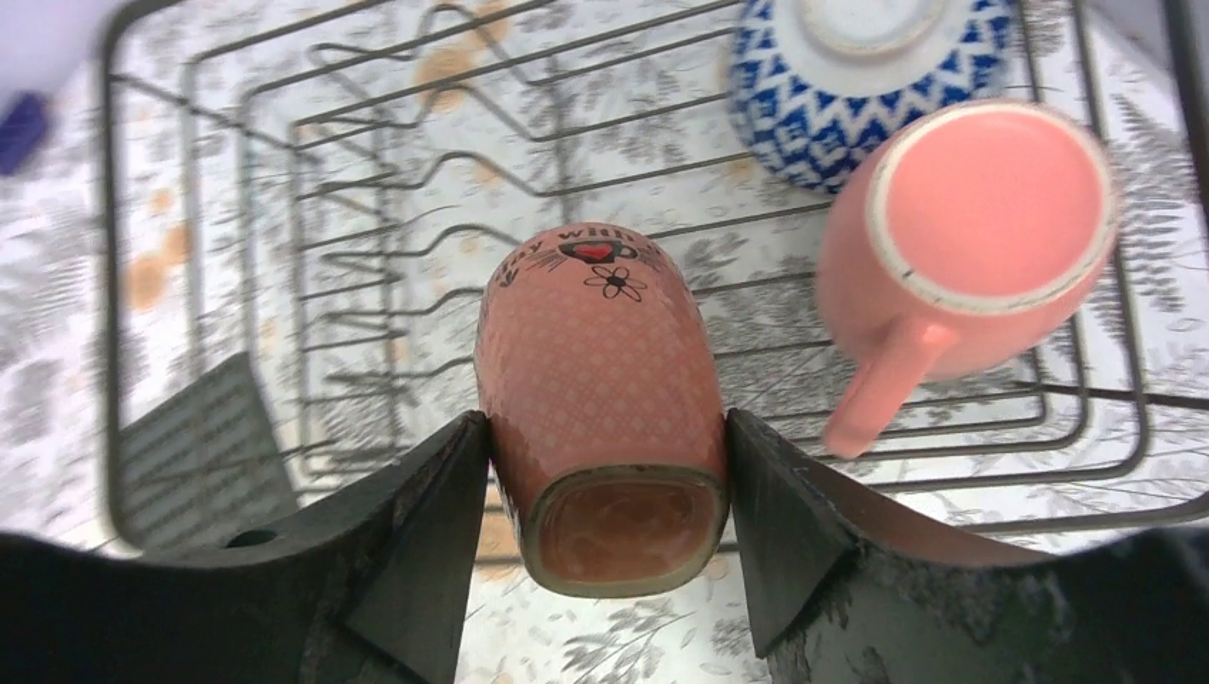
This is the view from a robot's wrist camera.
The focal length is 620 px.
Input: The salmon-pink patterned mug @ (599, 356) — how long is it?
A) 9 centimetres
B) 13 centimetres
Output: A
Input: whats closer to the camera the salmon-pink patterned mug @ (599, 356) or the plain pink mug @ (984, 214)
A) the plain pink mug
B) the salmon-pink patterned mug
Output: B
Input: How wide does the salmon-pink patterned mug @ (599, 356) measure?
A) 1 centimetre
B) 3 centimetres
C) 5 centimetres
Output: C
